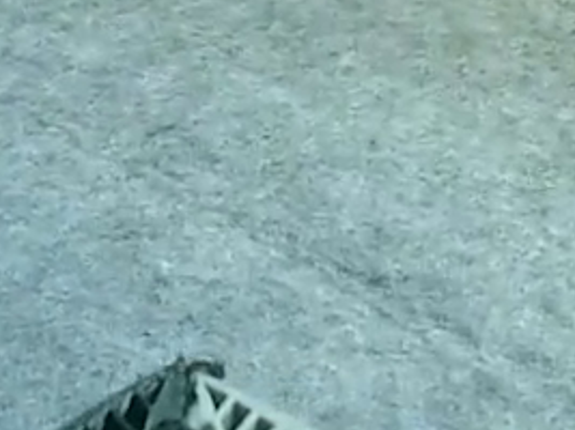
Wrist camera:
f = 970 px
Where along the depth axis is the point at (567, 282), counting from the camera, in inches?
10.7 in

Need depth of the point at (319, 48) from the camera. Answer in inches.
13.4 in

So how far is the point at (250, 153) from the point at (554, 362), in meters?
0.111 m

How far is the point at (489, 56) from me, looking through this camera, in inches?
13.3 in

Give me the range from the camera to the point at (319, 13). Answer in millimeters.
353 mm

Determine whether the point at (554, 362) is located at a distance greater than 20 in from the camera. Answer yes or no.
no

